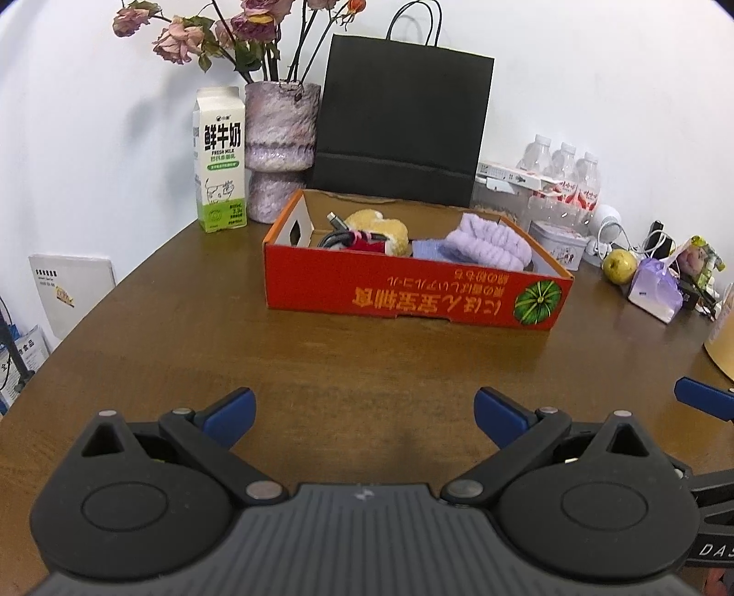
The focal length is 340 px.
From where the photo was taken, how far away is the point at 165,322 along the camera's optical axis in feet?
0.980

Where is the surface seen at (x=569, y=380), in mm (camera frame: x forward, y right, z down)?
(291, 203, 74)

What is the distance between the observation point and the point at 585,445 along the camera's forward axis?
0.259 ft

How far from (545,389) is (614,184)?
2.000 ft

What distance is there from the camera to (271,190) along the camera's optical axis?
1.722ft

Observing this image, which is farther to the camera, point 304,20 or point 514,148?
point 514,148

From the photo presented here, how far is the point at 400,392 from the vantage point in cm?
26.4

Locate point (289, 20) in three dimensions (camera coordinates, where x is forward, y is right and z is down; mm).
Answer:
(453, -139, -524)

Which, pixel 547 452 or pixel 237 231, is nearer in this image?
pixel 547 452

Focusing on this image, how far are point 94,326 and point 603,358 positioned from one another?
0.567 m

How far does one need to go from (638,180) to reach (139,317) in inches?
37.91

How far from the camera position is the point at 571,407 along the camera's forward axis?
259 millimetres

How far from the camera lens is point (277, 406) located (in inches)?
9.32

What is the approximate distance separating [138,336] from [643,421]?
1.654 ft

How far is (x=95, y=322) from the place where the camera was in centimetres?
28.1

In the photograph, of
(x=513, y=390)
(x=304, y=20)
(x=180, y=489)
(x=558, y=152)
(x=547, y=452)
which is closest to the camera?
(x=180, y=489)

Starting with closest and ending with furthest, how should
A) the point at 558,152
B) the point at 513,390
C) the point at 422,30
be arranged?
the point at 513,390 → the point at 422,30 → the point at 558,152

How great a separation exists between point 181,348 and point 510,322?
335mm

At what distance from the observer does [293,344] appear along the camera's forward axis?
298 millimetres

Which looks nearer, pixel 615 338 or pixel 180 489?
pixel 180 489

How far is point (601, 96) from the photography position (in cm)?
48.4

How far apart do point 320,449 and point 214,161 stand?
44.2 centimetres

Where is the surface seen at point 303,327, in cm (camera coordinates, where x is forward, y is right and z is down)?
(32.2, -5.9, 2.0)
